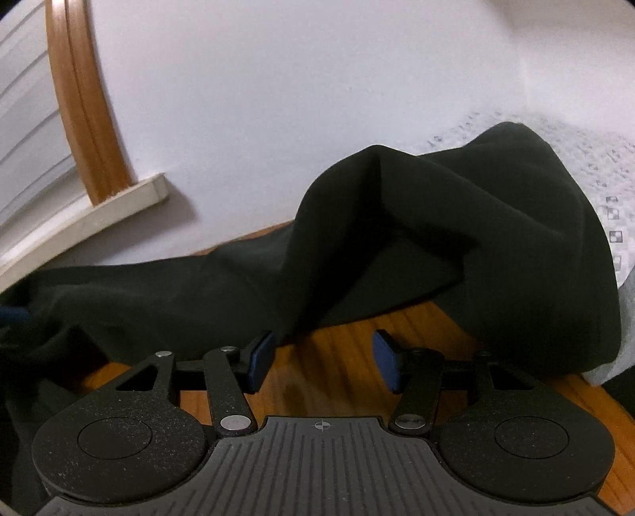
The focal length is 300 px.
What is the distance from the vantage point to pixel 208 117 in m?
0.25

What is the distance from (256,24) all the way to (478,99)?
0.949 ft

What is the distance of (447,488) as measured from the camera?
0.04 metres

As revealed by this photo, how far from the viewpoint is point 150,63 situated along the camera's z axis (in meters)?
0.20

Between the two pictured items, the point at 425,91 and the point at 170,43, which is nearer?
the point at 170,43

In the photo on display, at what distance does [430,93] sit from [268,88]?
189 millimetres

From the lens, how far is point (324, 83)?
26.1 centimetres

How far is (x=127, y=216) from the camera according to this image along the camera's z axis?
26.9cm

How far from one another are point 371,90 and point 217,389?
12.55 inches

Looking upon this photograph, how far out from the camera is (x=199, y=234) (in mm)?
301

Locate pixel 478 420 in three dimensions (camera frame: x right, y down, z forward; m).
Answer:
(0.035, 0.033, 0.053)

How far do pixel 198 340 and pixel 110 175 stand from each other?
0.25 metres

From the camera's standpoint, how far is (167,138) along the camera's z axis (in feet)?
0.82

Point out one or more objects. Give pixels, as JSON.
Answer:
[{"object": "pale folded cloth", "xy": [595, 167]}]

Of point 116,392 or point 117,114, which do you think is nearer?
point 116,392

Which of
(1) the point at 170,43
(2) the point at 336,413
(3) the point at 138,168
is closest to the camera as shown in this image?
(2) the point at 336,413

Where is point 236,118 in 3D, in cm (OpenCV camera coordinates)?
(-8.6, -15.4, 25.6)

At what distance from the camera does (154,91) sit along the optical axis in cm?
22.0
